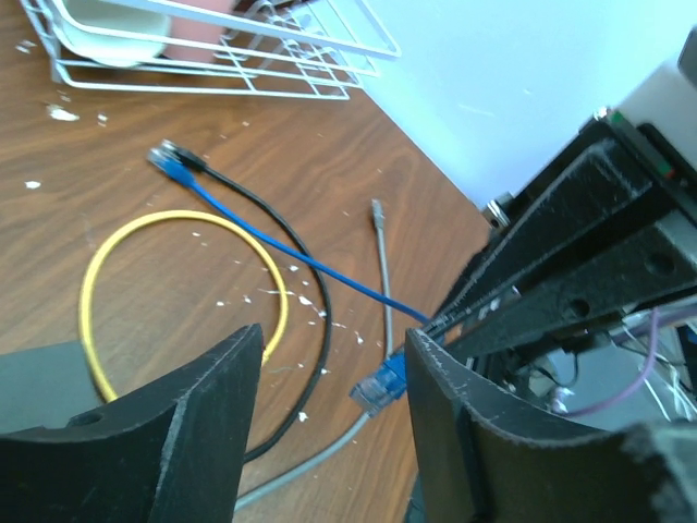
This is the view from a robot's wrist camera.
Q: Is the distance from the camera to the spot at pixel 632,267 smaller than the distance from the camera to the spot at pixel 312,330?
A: Yes.
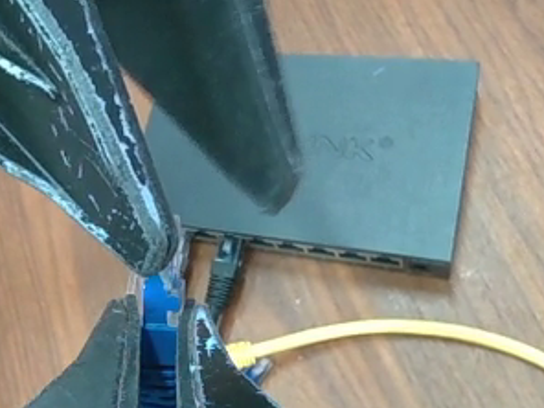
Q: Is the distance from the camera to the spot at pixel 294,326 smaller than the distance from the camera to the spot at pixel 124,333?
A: No.
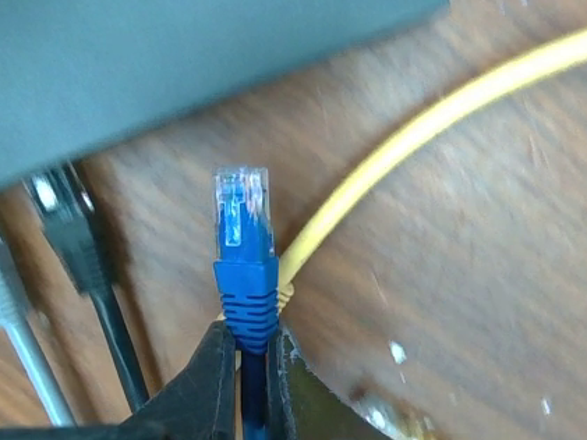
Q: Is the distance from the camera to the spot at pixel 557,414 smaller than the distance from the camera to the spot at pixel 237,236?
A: No.
